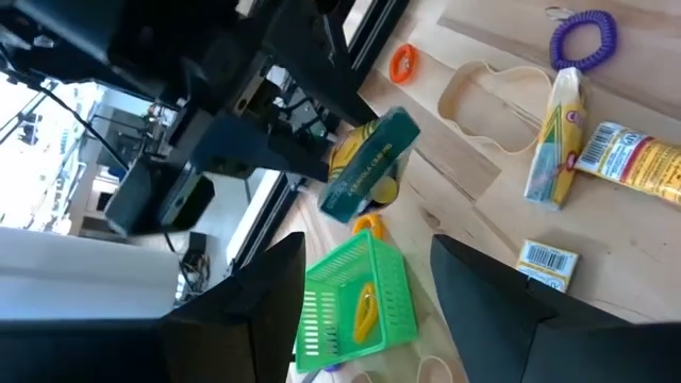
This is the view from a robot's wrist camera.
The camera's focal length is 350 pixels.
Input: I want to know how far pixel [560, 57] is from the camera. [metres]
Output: It's about 0.277 m away.
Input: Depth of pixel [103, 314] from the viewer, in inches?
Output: Roughly 17.2 in.
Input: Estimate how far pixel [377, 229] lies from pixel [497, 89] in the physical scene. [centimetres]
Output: Best guess: 19.9 cm.
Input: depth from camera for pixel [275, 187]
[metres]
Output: Depth: 0.711 m.
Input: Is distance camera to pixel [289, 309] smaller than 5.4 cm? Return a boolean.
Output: false
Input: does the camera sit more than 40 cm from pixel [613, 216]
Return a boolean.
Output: false
